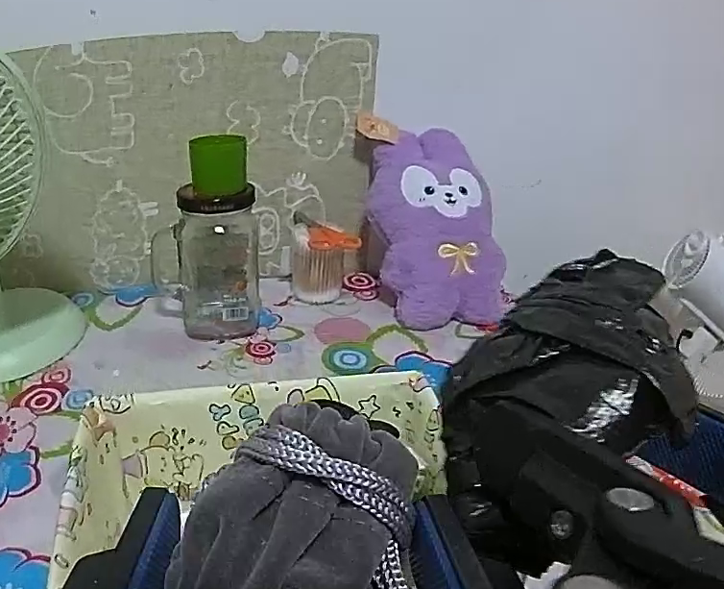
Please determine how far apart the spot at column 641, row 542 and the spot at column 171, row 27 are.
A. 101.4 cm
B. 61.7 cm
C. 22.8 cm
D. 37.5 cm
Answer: B.
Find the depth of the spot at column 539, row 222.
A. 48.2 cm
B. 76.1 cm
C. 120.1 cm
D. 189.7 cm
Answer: B.
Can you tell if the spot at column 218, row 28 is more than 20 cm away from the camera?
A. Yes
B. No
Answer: A.
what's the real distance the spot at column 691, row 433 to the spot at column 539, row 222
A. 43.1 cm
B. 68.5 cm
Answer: B.
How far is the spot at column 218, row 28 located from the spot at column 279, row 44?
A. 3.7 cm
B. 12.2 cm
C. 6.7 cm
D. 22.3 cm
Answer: C.
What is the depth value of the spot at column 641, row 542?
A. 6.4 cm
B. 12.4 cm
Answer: A.
